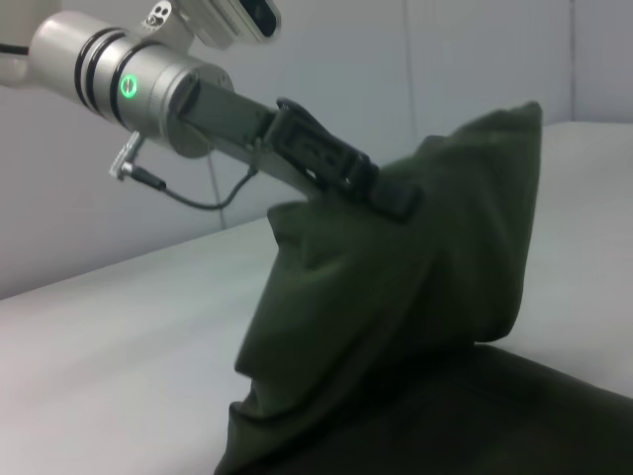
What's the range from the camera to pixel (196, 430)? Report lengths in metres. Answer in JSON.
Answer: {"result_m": 0.444}
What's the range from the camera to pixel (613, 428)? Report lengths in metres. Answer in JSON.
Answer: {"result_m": 0.363}
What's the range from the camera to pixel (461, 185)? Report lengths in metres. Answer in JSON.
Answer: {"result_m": 0.379}
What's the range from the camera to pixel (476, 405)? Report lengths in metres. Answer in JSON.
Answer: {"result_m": 0.408}
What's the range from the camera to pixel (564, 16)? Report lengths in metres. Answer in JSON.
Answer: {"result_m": 1.139}
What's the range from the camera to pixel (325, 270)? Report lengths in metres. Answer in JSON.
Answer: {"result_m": 0.357}
